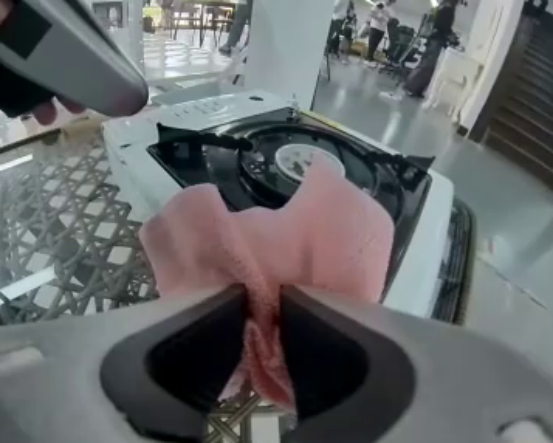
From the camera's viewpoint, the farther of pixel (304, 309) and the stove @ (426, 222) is the stove @ (426, 222).
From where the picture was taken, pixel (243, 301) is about 108 mm away.
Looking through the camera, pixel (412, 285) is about 141 mm away.
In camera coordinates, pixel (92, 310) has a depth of 174 mm.
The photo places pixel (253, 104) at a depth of 287 mm.
